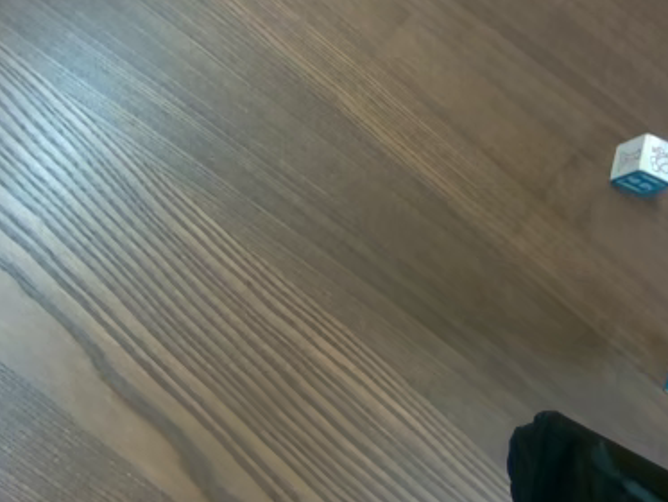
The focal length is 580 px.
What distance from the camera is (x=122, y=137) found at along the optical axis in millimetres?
369

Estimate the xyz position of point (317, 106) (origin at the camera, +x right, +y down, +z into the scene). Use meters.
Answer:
(-0.013, -0.103, 0.415)

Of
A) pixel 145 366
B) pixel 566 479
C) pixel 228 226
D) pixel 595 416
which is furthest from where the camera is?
pixel 595 416

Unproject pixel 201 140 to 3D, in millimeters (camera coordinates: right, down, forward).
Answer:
(-90, -75, 385)

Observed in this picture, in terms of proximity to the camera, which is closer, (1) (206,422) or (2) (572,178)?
(1) (206,422)

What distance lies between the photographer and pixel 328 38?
0.43 meters

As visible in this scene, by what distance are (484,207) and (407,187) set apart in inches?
2.36

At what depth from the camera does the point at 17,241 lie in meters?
0.34

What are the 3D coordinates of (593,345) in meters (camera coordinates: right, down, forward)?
(0.184, 0.067, 0.449)

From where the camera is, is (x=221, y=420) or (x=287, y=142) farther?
(x=287, y=142)

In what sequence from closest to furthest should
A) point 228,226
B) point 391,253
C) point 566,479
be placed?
point 566,479 → point 228,226 → point 391,253

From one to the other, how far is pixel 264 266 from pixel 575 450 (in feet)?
1.01

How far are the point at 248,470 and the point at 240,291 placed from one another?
0.368 feet

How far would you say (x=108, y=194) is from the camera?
14.20 inches

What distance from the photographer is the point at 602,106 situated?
0.49 metres

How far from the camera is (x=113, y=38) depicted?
377 millimetres

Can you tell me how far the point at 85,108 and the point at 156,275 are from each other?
0.398ft

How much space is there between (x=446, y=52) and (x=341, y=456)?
11.89 inches

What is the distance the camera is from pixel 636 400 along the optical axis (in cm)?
45.2

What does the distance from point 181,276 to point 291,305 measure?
0.07m

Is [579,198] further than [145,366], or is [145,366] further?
[579,198]

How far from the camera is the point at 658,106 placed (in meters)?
0.50

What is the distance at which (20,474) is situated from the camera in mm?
321
